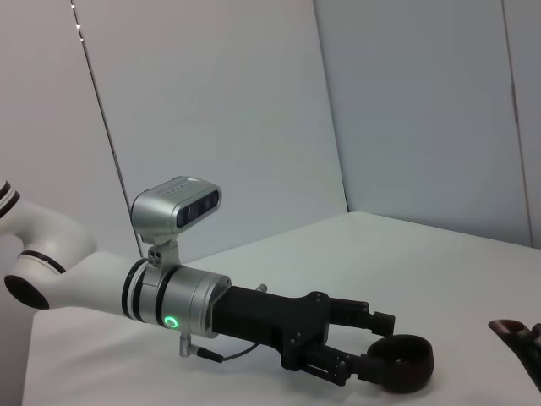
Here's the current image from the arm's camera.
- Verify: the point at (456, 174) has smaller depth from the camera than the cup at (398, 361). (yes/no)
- No.
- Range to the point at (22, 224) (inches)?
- 18.6 inches.
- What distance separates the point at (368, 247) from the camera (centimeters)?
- 76.0 centimeters.
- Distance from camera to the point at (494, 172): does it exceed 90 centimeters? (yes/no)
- No.
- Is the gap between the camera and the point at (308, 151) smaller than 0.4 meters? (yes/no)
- No.
